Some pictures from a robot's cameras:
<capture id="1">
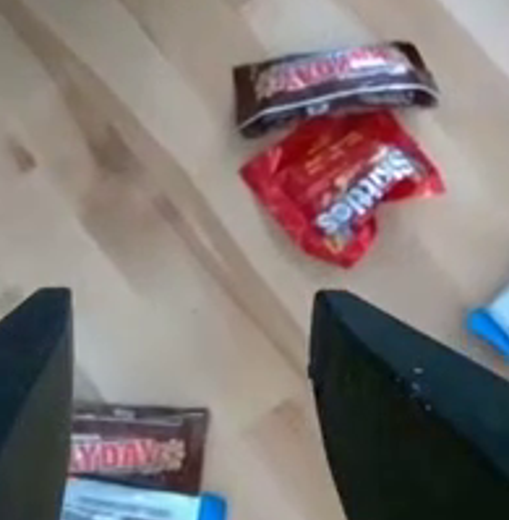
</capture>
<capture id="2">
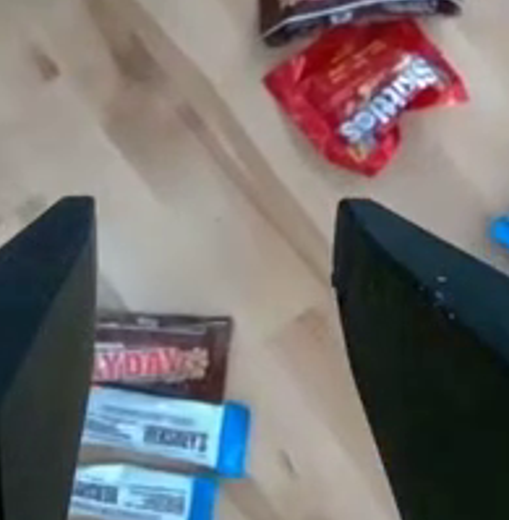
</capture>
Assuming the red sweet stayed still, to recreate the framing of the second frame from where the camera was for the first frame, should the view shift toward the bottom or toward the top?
toward the bottom
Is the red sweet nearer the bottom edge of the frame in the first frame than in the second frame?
yes
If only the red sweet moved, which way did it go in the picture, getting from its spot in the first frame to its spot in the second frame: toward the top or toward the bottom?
toward the top
